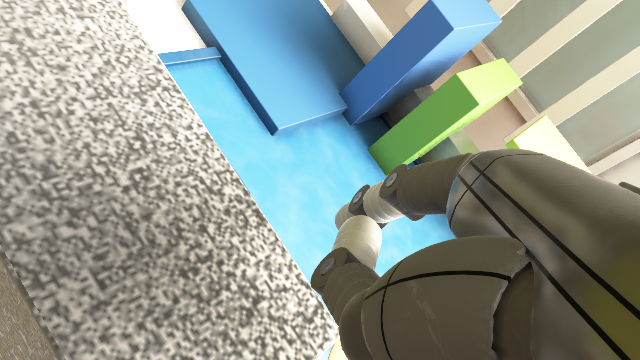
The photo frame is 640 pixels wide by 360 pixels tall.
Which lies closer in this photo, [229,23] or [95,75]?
[95,75]

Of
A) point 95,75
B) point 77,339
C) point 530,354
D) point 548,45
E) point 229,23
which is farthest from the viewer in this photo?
point 548,45

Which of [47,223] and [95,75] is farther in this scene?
[95,75]

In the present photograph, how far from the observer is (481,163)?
10.8 cm

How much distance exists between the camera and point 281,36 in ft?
2.835

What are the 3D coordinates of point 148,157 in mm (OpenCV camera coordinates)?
(-57, -7, 162)

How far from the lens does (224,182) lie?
175 mm

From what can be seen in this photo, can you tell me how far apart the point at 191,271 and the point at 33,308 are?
43mm

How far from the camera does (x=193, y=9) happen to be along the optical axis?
0.769 meters

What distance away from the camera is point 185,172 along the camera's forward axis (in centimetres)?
16.8

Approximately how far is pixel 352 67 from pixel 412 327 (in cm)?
90.3

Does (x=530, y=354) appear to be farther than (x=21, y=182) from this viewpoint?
No

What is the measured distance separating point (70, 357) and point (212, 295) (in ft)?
0.138

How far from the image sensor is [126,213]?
0.148m

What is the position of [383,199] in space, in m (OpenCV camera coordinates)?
(0.020, 0.006, 0.153)

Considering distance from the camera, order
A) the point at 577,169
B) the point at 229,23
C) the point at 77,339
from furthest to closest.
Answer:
the point at 229,23 > the point at 77,339 > the point at 577,169

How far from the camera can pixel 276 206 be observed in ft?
2.231

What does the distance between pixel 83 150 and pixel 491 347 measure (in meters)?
0.129

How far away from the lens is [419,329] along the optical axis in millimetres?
82

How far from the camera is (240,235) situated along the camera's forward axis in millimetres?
168

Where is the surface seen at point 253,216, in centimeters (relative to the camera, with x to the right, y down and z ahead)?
(-2.4, 1.3, 17.5)

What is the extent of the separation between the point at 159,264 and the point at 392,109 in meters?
0.872

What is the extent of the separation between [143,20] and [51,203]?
0.664 metres
